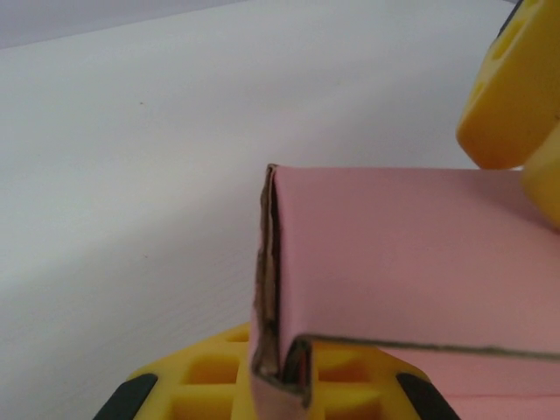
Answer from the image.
From the camera, how far is the surface at (84, 234), in inches? No need to be exact. 7 inches
Depth check: which is nearer the camera, the surface at (439, 328) or the surface at (66, 49)? the surface at (439, 328)
Estimate the camera's range to the surface at (332, 35). (Unit: inches) No need to be exact. 15 inches
